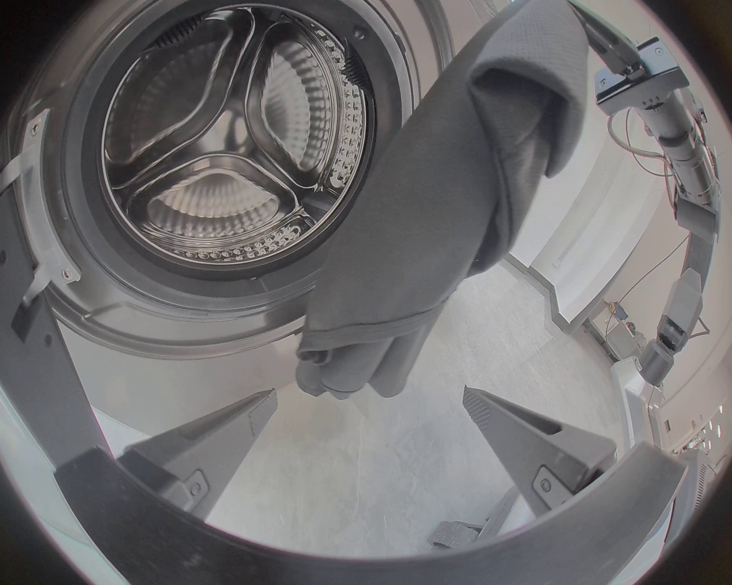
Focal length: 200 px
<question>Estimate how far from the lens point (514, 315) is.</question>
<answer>1.056 meters</answer>
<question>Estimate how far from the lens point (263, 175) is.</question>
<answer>0.362 meters</answer>
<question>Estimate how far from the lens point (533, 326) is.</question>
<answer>1.050 meters</answer>
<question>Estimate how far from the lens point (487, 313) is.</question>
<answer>0.966 meters</answer>
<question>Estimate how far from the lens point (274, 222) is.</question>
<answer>0.448 meters</answer>
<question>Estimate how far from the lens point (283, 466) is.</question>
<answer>0.293 meters</answer>
